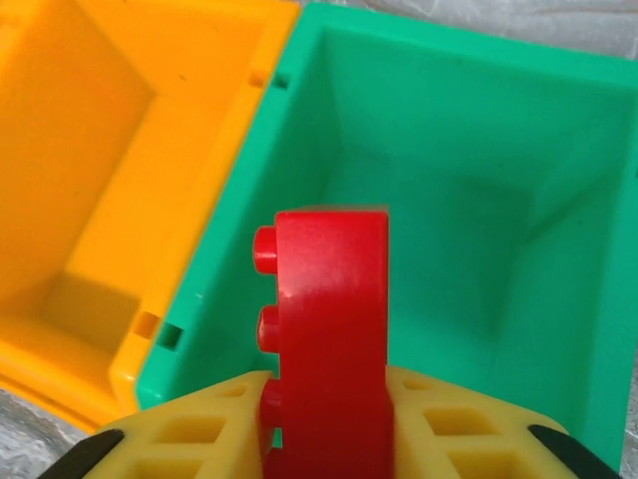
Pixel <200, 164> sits 21.5 cm from the camera.
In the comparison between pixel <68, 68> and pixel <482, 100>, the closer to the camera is pixel <482, 100>.
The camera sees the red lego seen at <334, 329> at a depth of 6.7 cm.
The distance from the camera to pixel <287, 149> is 13.8 cm.
